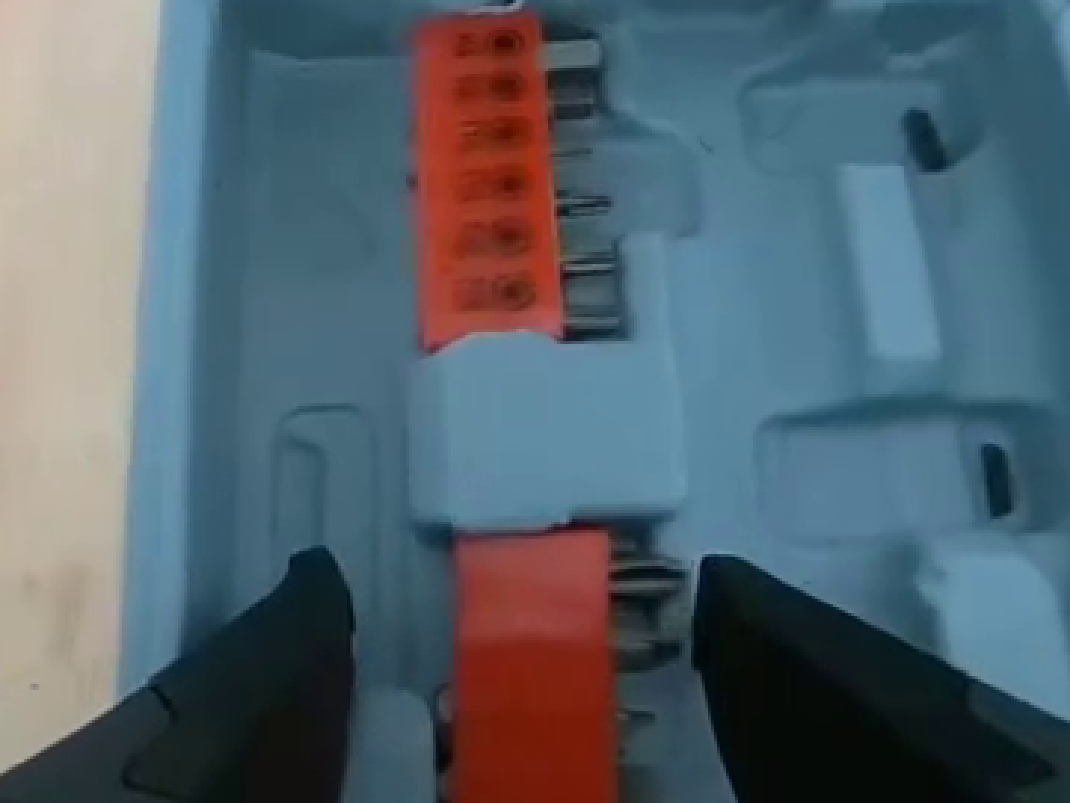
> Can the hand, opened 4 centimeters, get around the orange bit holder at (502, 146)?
Yep.
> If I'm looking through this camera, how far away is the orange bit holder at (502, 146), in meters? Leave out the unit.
0.117
